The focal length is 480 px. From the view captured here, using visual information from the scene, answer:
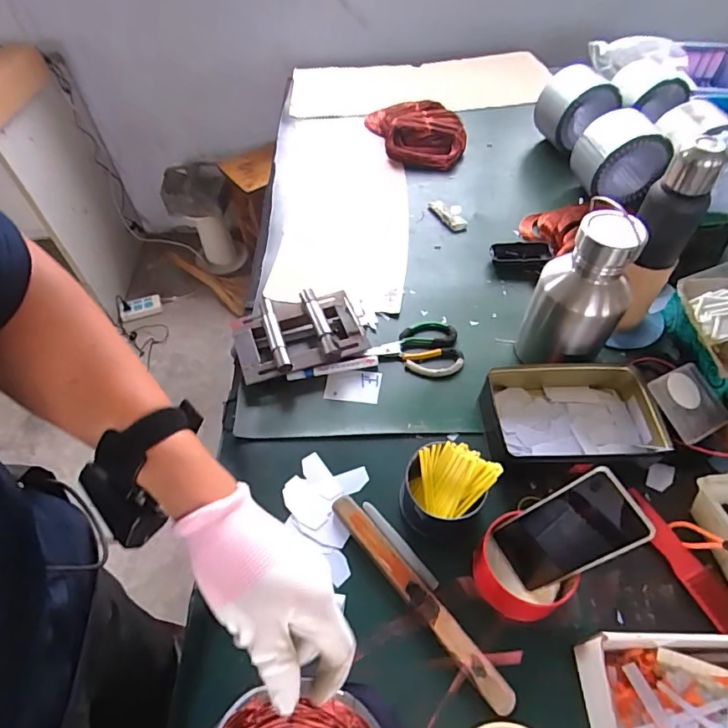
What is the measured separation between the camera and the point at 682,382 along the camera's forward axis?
0.697 meters

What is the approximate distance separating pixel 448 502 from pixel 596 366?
30.9 cm

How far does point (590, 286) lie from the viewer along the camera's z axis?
25.11 inches

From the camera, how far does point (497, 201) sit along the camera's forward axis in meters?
1.089

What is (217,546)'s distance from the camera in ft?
0.995

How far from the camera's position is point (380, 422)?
0.700 m

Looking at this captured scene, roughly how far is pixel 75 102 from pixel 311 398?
5.402 feet

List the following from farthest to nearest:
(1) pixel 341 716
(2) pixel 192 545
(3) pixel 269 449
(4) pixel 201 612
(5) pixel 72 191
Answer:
(5) pixel 72 191, (3) pixel 269 449, (4) pixel 201 612, (1) pixel 341 716, (2) pixel 192 545

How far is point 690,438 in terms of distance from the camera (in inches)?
25.99

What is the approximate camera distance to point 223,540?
11.98 inches

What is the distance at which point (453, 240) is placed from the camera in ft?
3.170

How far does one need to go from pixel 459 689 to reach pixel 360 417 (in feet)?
1.145

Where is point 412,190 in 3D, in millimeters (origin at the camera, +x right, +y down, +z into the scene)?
(112, -399, 1098)

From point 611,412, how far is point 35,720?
28.74 inches

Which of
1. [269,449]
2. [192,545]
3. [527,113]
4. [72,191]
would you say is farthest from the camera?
[72,191]

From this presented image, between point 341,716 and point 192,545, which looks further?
point 341,716

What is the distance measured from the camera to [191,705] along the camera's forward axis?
0.494m

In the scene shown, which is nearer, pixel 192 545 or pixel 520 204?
pixel 192 545

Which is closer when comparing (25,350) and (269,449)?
(25,350)

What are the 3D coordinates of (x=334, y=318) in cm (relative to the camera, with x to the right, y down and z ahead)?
(-5.0, -7.6, 80.2)

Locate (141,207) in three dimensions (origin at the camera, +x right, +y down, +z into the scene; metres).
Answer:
(-1.007, -0.711, 2.167)

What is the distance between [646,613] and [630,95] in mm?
1266

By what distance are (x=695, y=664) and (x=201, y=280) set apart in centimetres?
193.7
